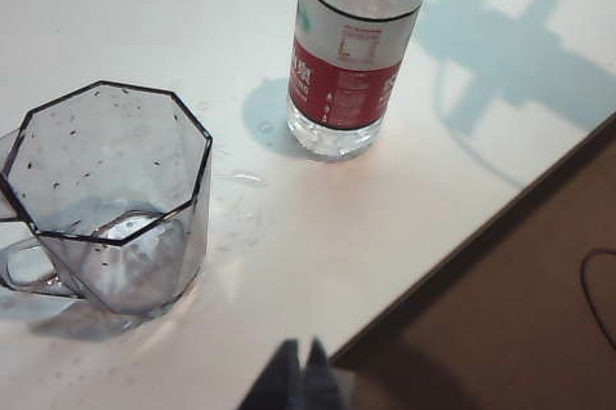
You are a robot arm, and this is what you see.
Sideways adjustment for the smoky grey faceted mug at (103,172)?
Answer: 121 millimeters to the left
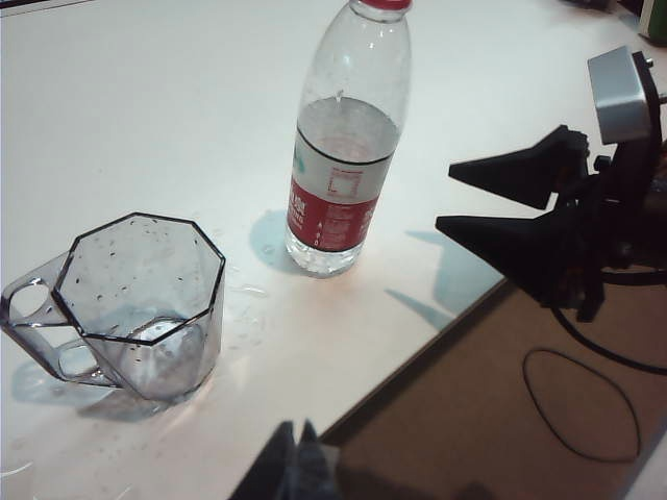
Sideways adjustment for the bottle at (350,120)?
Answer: 12 millimeters to the right
